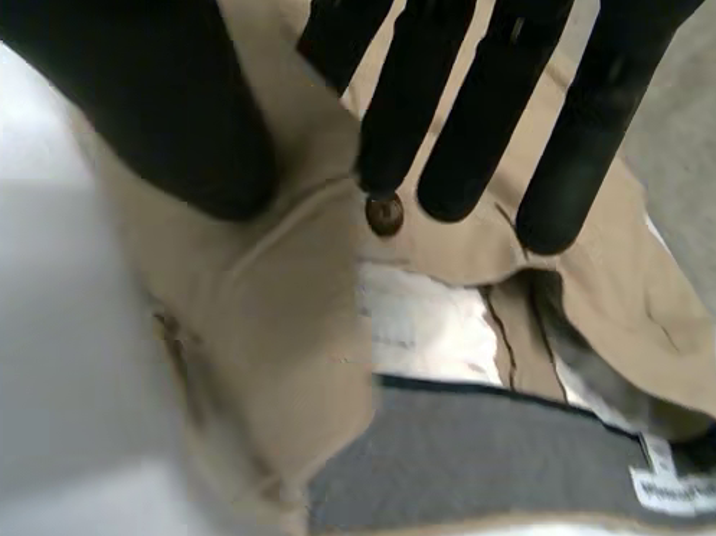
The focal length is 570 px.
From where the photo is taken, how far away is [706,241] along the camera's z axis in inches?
22.57

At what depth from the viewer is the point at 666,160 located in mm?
594

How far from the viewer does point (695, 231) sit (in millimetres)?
580

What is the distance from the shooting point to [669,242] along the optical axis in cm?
59.6

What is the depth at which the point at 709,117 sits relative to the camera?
56.5cm

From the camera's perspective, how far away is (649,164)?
0.605 meters

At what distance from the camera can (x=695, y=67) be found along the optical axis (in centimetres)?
57.0

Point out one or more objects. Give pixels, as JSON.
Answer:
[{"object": "small label", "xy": [674, 490]}, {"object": "button", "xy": [383, 212]}]
